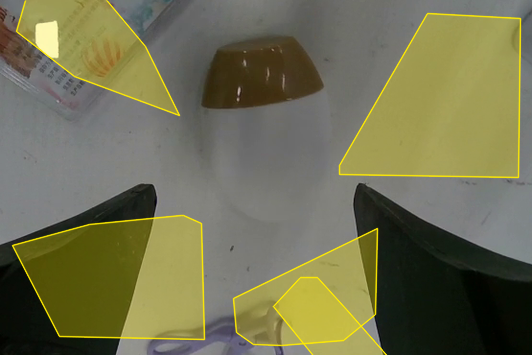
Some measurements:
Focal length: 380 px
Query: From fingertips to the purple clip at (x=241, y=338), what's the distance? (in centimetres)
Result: 15.4 cm
